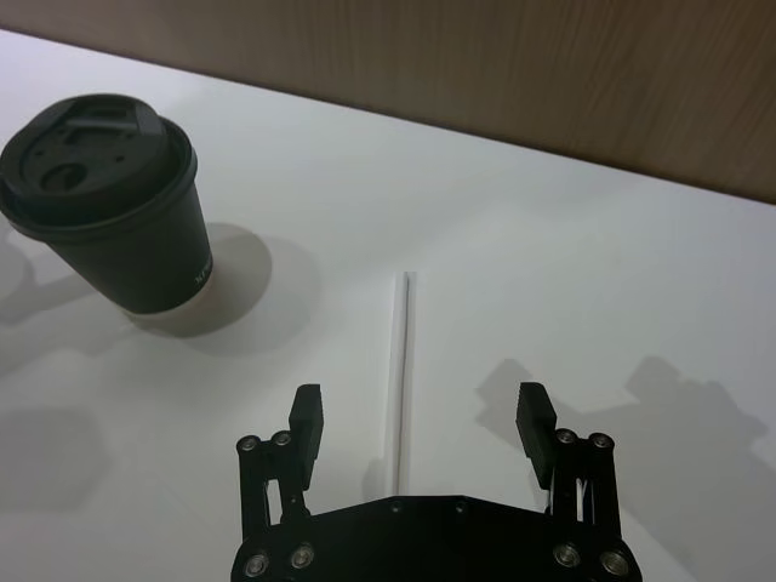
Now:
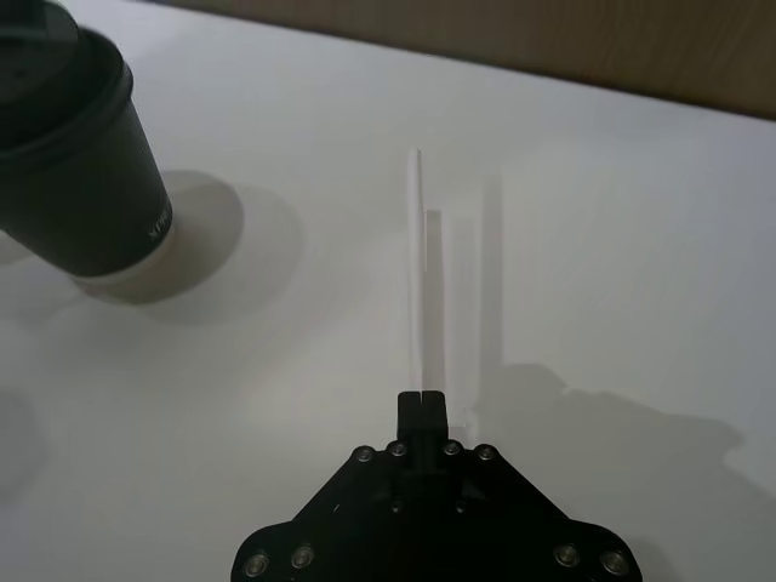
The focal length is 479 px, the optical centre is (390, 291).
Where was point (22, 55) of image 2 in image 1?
[119, 144]
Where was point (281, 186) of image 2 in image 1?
[304, 239]
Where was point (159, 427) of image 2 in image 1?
[200, 442]
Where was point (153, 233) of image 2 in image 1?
[198, 278]
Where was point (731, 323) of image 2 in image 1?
[682, 368]
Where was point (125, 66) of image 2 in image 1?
[192, 150]
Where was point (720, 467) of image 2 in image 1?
[667, 489]
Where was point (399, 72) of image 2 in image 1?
[407, 140]
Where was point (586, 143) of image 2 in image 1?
[566, 209]
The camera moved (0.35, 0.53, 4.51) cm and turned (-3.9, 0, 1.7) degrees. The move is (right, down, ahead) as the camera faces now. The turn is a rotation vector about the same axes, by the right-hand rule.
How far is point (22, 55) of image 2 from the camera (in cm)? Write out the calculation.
In image 1: (119, 144)
Lens distortion: small
With the camera's turn undone = (119, 144) rotated by (3.9, 0, -1.7) degrees = (108, 116)
Parallax in x = 108 − 22 = 86 px
Pixels from centre = 108 − 390 = -282 px
Depth = (focal length × move right − pixels from centre × move ahead) ÷ parallax = (479 × 0.35 − (-282) × 4.51) ÷ 86 = (167.65 − (-1271.82)) ÷ 86 = 1439.47 ÷ 86 = 16.7 cm
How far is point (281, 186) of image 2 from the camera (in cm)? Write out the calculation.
In image 1: (304, 239)
Lens distortion: small
With the camera's turn undone = (304, 239) rotated by (3.9, 0, -1.7) degrees = (301, 208)
Parallax in y = 208 − 186 = 22 px
Pixels from centre = 208 − 291 = -83 px
Depth = (focal length × move down − pixels from centre × move ahead) ÷ parallax = (479 × 0.53 − (-83) × 4.51) ÷ 22 = (253.87 − (-374.33)) ÷ 22 = 628.2 ÷ 22 = 28.6 cm
